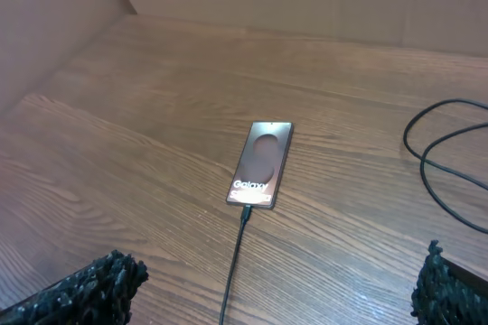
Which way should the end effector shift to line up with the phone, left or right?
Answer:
left
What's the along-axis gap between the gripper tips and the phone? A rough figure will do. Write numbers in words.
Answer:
thirty-three centimetres
